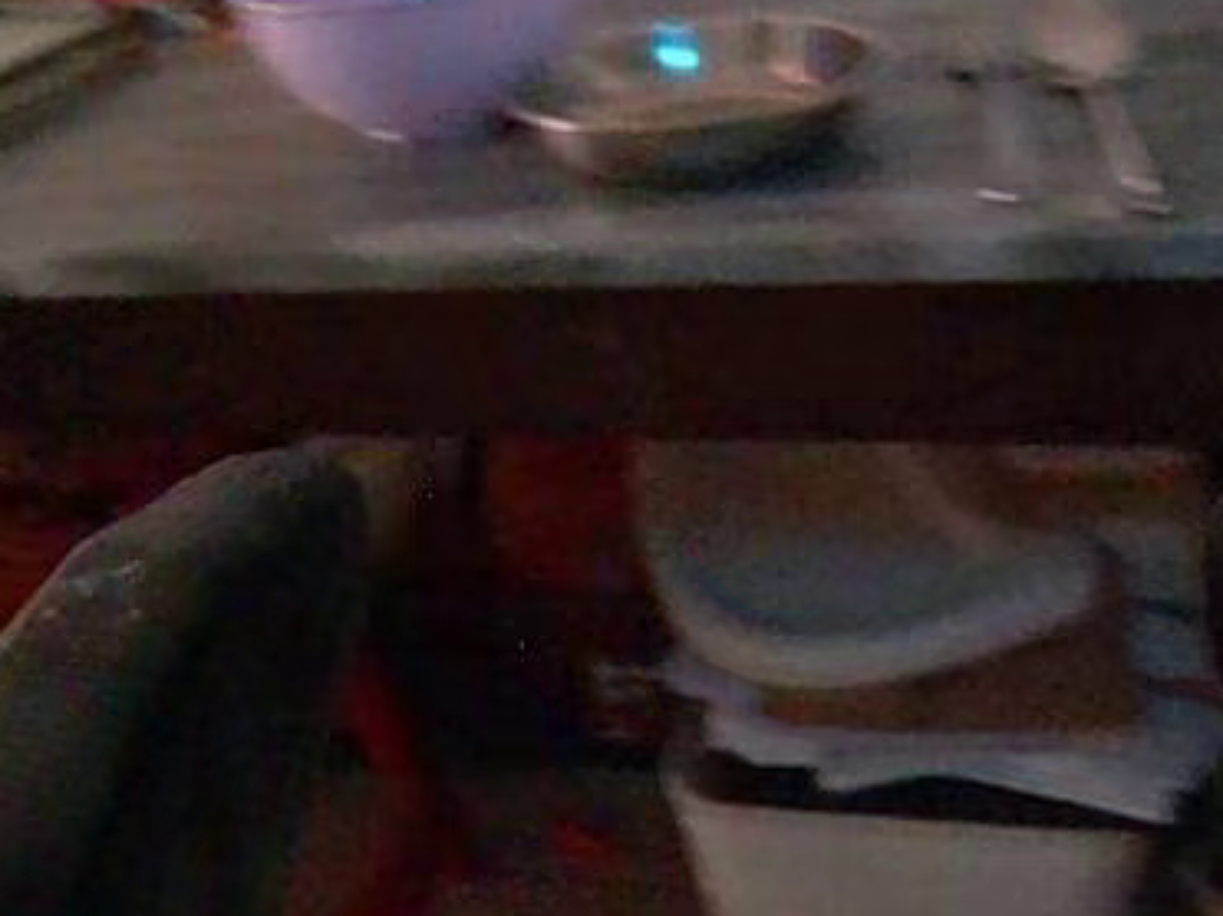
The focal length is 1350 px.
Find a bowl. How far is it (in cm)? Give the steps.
Position in the image: (403, 37)
Edge pixels: (256, 51), (571, 22)
Apparent size = sqrt((571 - 256)^2 + (51 - 22)^2) = 316 px
Actual size: about 12.0 cm
Depth = focal length * actual size / apparent size = 1350 * 12.0 / 316 = 51.3 cm
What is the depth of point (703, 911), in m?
1.059
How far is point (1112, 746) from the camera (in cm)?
83.0
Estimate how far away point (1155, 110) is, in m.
0.471
